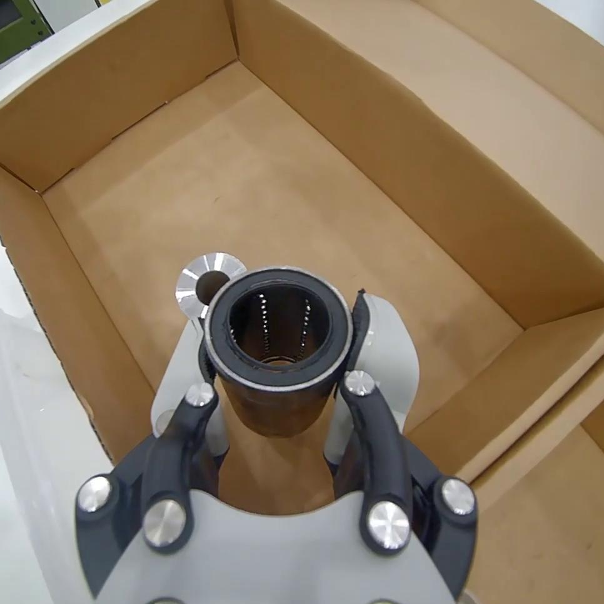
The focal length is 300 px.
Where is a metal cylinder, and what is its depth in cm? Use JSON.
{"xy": [282, 388], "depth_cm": 9.2}
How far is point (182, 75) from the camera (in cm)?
22.7
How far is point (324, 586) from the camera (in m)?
0.050
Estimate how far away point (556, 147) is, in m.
0.154
